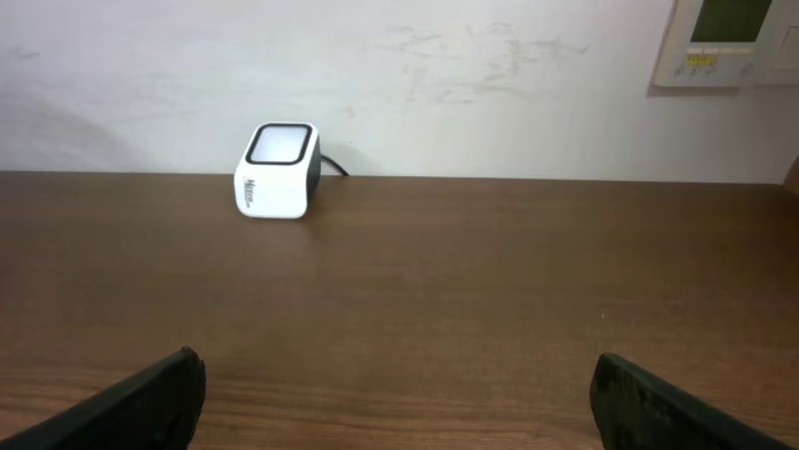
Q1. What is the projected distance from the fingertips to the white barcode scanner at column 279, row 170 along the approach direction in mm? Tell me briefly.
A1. Something like 399 mm.

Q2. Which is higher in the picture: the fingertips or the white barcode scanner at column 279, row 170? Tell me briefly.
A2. In the picture, the white barcode scanner at column 279, row 170 appears higher than the fingertips.

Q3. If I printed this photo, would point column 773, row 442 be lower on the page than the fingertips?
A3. Yes.

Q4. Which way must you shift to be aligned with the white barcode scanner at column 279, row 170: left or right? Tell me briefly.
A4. Confirmed: left.

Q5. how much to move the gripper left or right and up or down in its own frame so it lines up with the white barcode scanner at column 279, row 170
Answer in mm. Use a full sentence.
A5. Move the gripper 144 mm to the left and 73 mm down.

